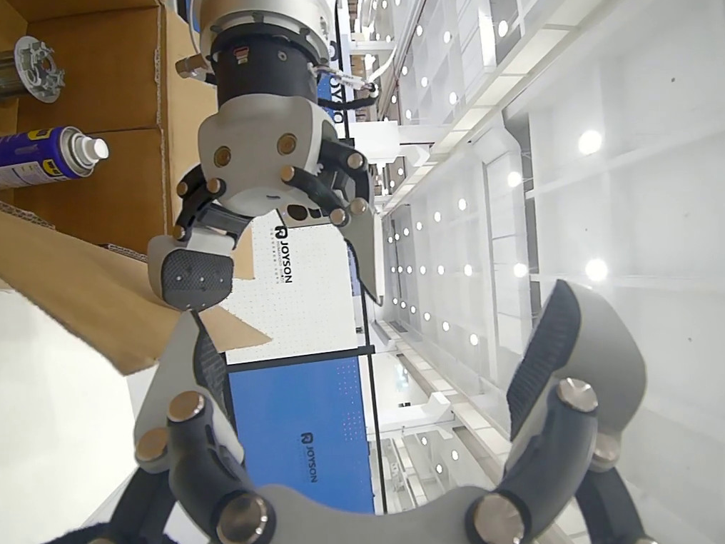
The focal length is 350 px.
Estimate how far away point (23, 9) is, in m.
0.317
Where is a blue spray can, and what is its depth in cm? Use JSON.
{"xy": [28, 158], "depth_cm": 27.6}
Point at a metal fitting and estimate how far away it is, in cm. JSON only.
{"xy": [17, 68], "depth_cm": 27.8}
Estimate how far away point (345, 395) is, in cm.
253.1
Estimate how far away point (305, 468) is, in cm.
249.8
